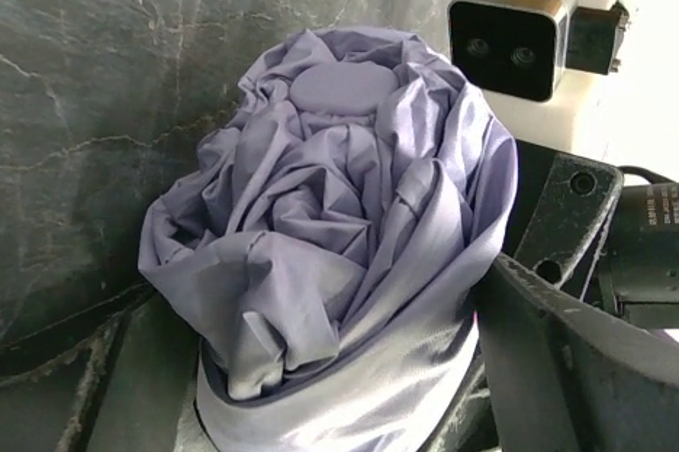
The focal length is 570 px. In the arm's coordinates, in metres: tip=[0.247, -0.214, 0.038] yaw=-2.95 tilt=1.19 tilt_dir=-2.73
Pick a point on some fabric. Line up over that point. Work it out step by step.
Fabric: at (331, 231)
Spot straight below the gripper: (219, 234)
Error right in the picture: about -0.026 m, after correcting for the viewing angle (in raw pixels, the point is right of the landing spot)
Error up in the picture: about 0.038 m
Picture right, in the arm's axes = (cos(yaw), sin(yaw)) = (cos(-2.95), sin(-2.95)) = (-0.982, -0.190)
Picture up, in the arm's axes = (-sin(yaw), cos(yaw)) = (0.190, -0.982)
Move = error right * picture right + error up * picture up = -0.026 * (-0.982, -0.190) + 0.038 * (0.190, -0.982) = (0.033, -0.032) m
Goal = tip + move = (0.247, -0.214) + (0.033, -0.032) = (0.280, -0.246) m
Distance to move = sqrt(0.033^2 + (-0.032)^2) = 0.046 m
Already lined up (within 0.02 m)? 0.046 >= 0.02, so no
